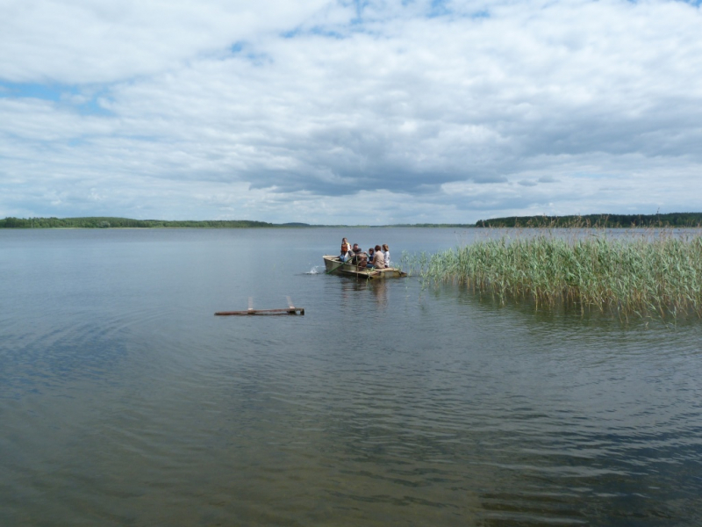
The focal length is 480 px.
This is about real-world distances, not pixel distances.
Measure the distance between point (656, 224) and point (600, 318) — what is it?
815cm

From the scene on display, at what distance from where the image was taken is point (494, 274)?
2189cm

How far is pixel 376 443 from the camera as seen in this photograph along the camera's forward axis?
6672 millimetres

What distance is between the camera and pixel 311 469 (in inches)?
234

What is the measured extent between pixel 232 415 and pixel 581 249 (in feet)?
50.4

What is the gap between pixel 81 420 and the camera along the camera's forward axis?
757 cm

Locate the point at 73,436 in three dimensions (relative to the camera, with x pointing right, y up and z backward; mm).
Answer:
(-4076, -2530, -7000)

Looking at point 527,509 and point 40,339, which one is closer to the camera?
point 527,509

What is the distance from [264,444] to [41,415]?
3979mm

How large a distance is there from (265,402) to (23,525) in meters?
3.85

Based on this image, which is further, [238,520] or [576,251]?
[576,251]

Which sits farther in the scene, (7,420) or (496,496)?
(7,420)

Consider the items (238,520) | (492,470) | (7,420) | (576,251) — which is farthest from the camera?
(576,251)

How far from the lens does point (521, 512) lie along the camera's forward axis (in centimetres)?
502

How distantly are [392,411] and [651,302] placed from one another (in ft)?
45.8

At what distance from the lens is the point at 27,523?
4.95m

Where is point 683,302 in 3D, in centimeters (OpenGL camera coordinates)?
(1193, -140, -1714)

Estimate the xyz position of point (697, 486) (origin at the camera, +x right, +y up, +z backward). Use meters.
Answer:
(4.02, -2.58, -5.54)

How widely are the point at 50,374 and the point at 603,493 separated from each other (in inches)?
400

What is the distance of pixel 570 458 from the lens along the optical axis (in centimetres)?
618

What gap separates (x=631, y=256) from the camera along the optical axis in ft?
55.8

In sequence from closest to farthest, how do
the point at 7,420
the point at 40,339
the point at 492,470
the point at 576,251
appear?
the point at 492,470 < the point at 7,420 < the point at 40,339 < the point at 576,251

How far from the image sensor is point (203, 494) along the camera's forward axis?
17.7 feet
